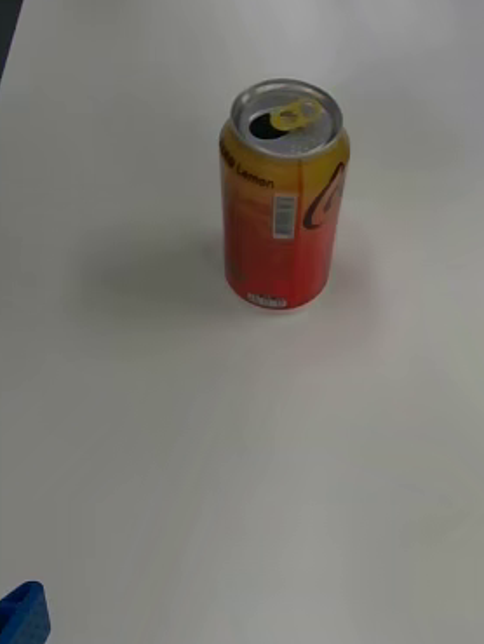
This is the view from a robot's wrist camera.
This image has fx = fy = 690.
Input: Next: the can near column 282, row 220 or the spot at column 39, row 67, which is closer to the camera? Reply in plain English.
Output: The nearer one is the can near column 282, row 220.
Input: Next: the spot at column 157, row 496 or the spot at column 77, row 235, which is closer to the camera? Reply in plain English.
Output: The nearer one is the spot at column 157, row 496.
Input: Next: the spot at column 310, row 526 or the spot at column 187, row 147, which is closer to the camera? Reply in plain English.
Output: The nearer one is the spot at column 310, row 526.
Input: How far away from the viewer does the spot at column 423, row 401 sit? (Unit: m) No need to be exact. Reply in plain English.
Output: It's roughly 0.39 meters from the lens.
Input: How far into the scene is the spot at column 77, row 303, counting from the camera? (Unit: m) No need to be exact. Reply in plain English.
Output: It's 0.42 meters away.
Input: Distance, the spot at column 310, row 526 to the spot at column 187, row 147? (Unit: m) No need to be exact. Reply in plain English.
Output: Around 0.28 meters.
